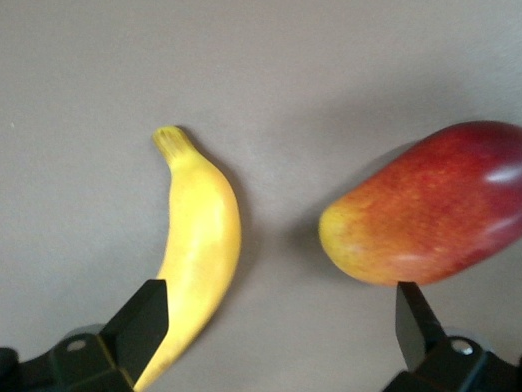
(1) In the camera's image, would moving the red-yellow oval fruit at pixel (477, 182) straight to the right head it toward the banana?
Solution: No
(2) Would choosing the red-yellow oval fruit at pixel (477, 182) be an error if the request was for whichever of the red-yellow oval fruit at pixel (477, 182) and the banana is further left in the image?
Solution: Yes
